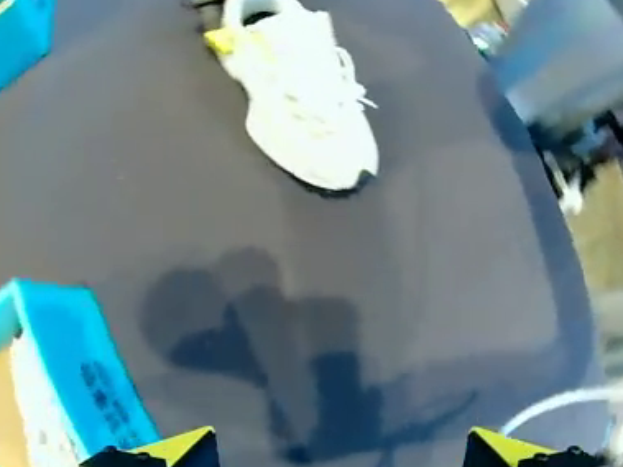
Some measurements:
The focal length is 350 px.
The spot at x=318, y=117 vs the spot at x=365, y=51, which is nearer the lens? spot at x=318, y=117
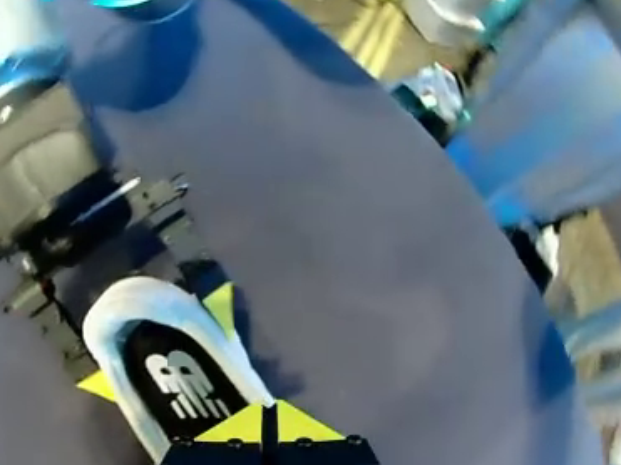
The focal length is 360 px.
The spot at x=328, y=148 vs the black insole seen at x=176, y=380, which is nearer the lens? black insole seen at x=176, y=380
